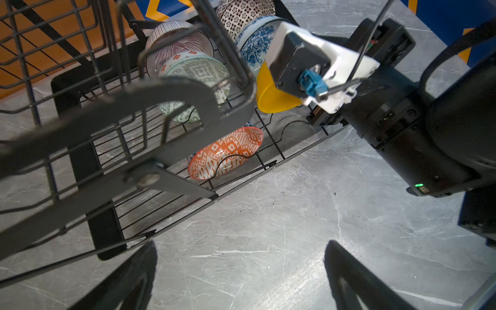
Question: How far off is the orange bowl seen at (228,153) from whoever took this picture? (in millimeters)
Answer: 302

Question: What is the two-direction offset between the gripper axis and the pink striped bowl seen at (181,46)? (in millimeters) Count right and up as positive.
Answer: [-79, 101]

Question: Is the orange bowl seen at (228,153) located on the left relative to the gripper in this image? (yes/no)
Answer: Yes.

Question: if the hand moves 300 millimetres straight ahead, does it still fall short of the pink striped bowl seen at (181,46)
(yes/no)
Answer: No.

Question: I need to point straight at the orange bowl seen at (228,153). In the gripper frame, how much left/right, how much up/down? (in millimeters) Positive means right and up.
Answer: [-21, -50]

